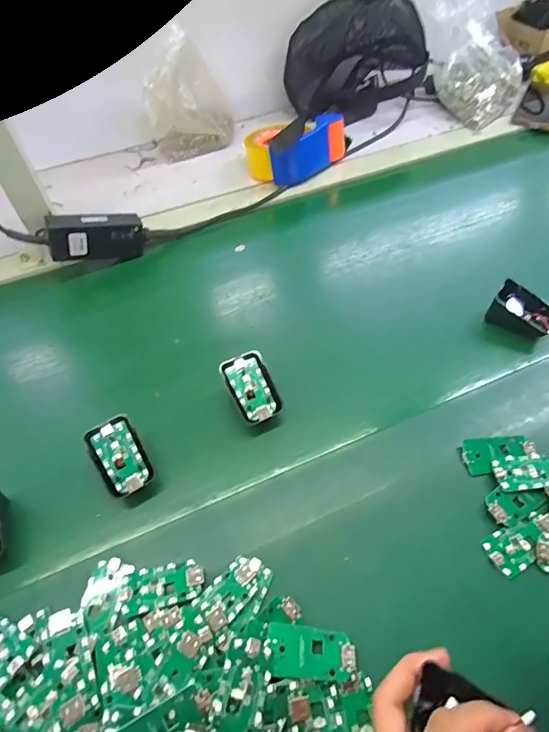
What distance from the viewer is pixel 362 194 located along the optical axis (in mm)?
738

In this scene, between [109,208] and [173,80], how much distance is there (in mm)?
224

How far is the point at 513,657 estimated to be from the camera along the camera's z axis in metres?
0.315

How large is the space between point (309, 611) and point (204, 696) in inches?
3.64

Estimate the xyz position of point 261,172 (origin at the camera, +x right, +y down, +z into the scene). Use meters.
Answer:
(-0.020, -0.303, 0.683)

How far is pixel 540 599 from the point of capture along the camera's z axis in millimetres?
331

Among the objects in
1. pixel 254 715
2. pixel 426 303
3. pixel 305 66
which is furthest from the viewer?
pixel 305 66

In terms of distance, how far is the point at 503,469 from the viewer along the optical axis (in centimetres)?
37.8

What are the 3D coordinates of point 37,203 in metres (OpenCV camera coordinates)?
(-0.294, -0.202, 0.540)

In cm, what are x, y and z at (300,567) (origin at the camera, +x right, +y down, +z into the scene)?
(2.1, 16.1, 34.8)

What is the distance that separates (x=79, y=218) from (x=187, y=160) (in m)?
0.284

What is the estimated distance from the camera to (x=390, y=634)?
32.6 cm

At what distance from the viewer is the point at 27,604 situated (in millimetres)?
339

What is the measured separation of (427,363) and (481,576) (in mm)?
362

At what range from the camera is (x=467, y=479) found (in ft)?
1.265

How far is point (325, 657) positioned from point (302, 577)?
5.5 cm

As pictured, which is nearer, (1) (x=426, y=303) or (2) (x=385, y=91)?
(1) (x=426, y=303)

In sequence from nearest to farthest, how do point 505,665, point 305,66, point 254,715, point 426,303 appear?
point 254,715
point 505,665
point 426,303
point 305,66

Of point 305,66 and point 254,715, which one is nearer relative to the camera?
point 254,715

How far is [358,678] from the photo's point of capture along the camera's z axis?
0.304m

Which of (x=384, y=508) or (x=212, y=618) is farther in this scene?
(x=384, y=508)

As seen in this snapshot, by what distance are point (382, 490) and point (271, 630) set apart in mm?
143

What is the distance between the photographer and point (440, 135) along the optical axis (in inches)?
29.96
